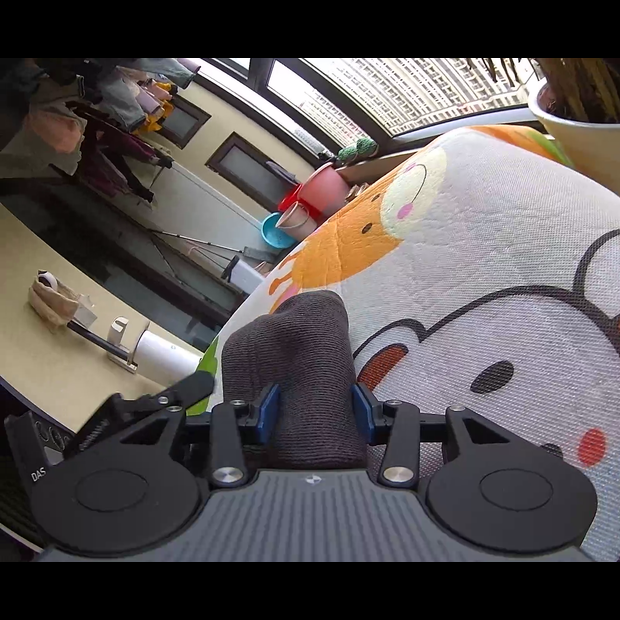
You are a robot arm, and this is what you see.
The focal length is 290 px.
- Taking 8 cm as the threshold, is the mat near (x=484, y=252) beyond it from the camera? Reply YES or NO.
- YES
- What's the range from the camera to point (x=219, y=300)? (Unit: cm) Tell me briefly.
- It's roughly 268 cm from the lens.
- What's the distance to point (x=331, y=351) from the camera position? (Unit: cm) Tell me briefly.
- 15 cm from the camera.
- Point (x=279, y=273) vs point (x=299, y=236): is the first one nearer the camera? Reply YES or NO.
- YES
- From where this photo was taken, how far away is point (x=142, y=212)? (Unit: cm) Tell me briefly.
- 230 cm from the camera.
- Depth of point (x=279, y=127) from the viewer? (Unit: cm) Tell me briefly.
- The depth is 227 cm.
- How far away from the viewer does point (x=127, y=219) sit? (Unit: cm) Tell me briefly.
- Estimated at 227 cm.
